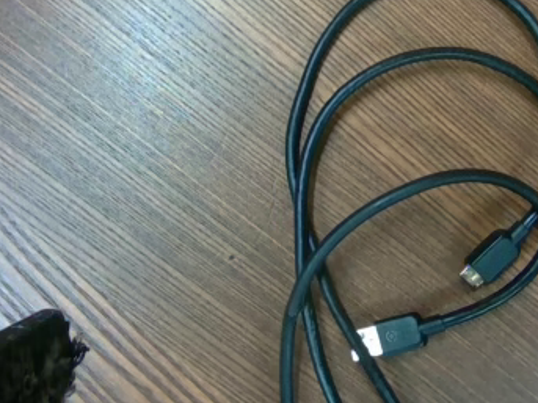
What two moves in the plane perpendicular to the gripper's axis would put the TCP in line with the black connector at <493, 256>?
2.9 in to the right and 2.4 in down
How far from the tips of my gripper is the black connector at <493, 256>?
5.7 in
